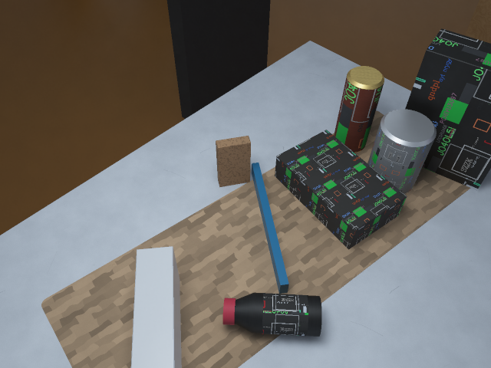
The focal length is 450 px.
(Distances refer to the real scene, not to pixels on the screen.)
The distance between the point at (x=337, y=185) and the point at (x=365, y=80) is 155 mm.
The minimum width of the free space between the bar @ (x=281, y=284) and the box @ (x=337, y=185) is 23 mm.
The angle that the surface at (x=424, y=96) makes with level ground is 90 deg.
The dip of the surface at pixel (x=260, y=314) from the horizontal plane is 29 deg.
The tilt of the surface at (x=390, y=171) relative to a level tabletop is 90 deg.
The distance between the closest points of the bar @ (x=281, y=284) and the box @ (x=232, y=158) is 5 mm.
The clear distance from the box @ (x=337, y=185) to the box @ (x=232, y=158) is 40 mm.
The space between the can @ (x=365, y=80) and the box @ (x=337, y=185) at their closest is 20 mm.
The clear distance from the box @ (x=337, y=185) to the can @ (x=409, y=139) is 5 mm.
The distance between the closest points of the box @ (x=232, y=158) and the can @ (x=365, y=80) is 155 mm.
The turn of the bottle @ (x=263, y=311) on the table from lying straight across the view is 3 deg.
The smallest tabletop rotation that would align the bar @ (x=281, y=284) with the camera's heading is 10 deg.
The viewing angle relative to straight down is 40 deg.
